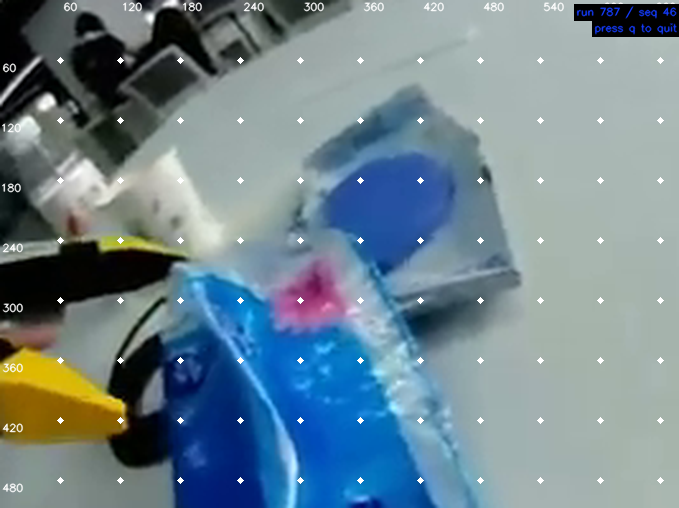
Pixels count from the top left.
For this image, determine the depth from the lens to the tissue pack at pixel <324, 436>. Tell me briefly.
Roughly 17.0 centimeters.

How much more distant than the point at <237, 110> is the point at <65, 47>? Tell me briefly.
Estimated 380.4 centimeters.

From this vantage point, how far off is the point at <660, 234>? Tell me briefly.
19.5 centimeters or so.

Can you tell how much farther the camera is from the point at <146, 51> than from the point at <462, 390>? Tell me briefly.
About 298.5 centimeters further away.

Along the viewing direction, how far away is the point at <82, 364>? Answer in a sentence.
It's 38.9 centimeters away.

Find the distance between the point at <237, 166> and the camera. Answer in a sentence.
It's 55.6 centimeters away.

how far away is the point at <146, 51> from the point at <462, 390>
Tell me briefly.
Just about 352.9 centimeters.

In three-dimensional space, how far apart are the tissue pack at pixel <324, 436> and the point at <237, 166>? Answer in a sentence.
I get 42.8 centimeters.

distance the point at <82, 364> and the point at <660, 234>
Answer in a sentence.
My estimate is 40.0 centimeters.

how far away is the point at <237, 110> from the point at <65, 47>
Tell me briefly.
Looks like 495.9 centimeters.

